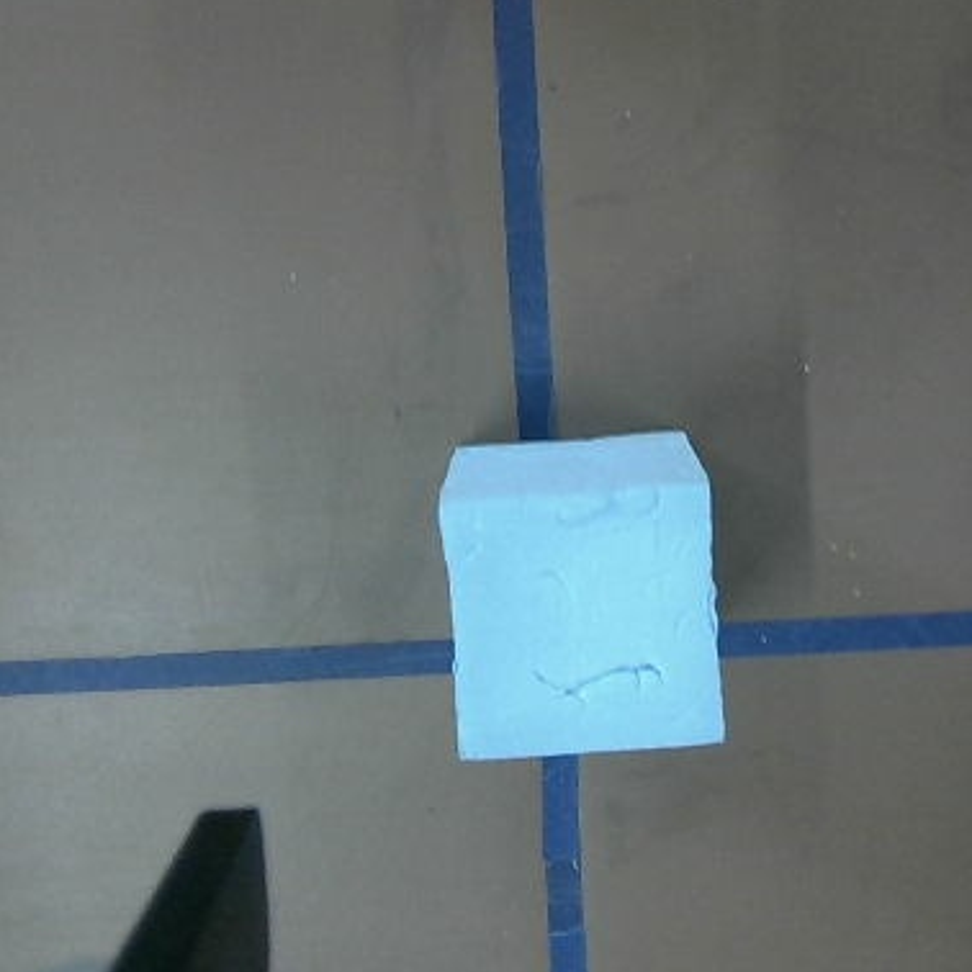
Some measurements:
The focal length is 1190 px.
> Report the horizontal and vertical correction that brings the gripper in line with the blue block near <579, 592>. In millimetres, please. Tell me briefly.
Translate 2 millimeters to the left and 7 millimeters up.
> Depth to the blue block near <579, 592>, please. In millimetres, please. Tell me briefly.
The blue block near <579, 592> sits about 259 millimeters away.
